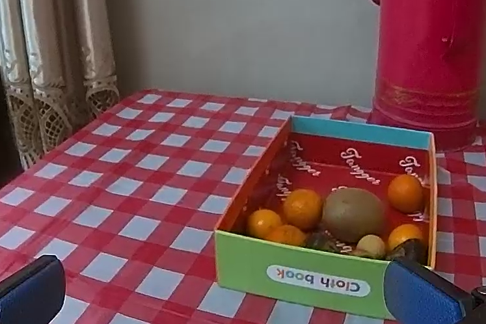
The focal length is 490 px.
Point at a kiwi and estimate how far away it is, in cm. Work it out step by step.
Position in the image: (354, 213)
Endpoints: (322, 211), (385, 219)
Size in pixels = sqrt((385 - 322)**2 + (219 - 211)**2) = 64 px
True size ~ 5.7 cm
Distance = focal length * true size / size in pixels = 490 * 5.7 / 64 = 43.6 cm
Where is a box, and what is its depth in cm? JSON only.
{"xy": [315, 283], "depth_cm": 34.3}
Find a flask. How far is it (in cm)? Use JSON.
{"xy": [432, 6], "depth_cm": 50.8}
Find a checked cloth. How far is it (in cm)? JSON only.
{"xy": [129, 189], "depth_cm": 52.6}
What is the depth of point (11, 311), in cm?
10.0
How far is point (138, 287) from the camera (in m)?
0.384
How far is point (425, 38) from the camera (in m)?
0.529
